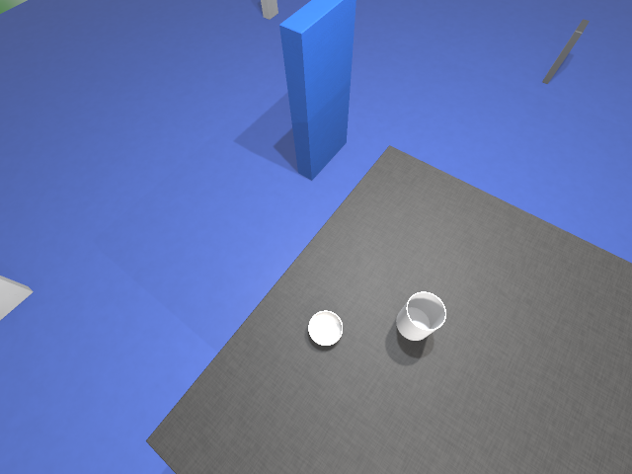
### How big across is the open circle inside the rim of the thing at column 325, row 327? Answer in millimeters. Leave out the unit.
82

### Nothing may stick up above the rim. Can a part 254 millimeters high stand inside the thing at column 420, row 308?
Nope

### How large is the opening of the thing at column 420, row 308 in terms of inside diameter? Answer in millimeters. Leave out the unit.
84

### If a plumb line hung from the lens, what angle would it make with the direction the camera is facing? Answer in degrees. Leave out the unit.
28

